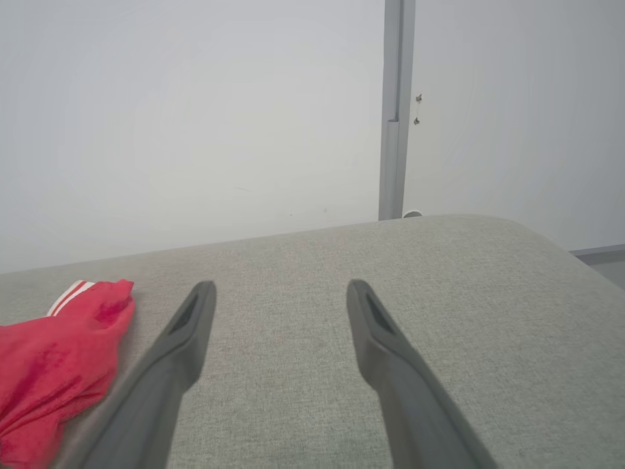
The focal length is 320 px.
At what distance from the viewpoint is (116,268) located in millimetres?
371

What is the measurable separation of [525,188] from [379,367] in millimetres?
823

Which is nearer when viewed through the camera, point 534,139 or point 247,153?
point 247,153

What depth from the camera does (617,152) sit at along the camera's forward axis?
2.491 feet

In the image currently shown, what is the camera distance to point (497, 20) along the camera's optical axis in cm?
57.9

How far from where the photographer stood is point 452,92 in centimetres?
62.2

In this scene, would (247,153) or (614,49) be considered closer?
(247,153)

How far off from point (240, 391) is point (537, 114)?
76.1 cm

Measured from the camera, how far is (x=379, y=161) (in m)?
0.582

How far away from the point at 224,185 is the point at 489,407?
0.466 m

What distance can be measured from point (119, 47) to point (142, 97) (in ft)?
0.233

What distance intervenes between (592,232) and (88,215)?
113.5 centimetres

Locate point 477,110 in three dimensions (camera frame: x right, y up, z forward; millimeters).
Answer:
(315, 238, 650)

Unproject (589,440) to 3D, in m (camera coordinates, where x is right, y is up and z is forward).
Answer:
(0.154, -0.115, 0.188)

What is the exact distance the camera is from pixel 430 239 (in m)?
0.392

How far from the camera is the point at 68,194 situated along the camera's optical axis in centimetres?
49.6

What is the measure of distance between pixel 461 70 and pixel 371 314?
65.5cm

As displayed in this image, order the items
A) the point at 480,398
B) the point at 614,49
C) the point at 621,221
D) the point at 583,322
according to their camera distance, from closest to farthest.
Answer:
the point at 480,398, the point at 583,322, the point at 614,49, the point at 621,221

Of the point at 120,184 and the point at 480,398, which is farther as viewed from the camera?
the point at 120,184

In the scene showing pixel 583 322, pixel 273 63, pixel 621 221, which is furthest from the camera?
pixel 621 221

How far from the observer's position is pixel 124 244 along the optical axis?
55.7 centimetres

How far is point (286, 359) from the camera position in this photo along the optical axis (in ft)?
0.789

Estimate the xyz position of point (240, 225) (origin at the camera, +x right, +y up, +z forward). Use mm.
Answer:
(-133, 17, 585)
